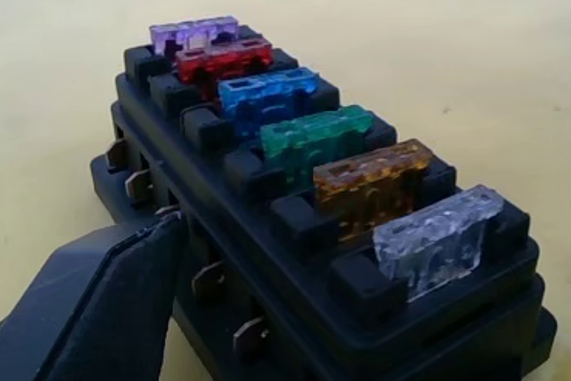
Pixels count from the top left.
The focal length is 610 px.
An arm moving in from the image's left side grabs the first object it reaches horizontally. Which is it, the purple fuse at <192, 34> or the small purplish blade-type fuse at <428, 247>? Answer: the purple fuse
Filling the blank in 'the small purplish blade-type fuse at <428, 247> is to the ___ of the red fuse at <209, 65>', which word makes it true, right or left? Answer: right
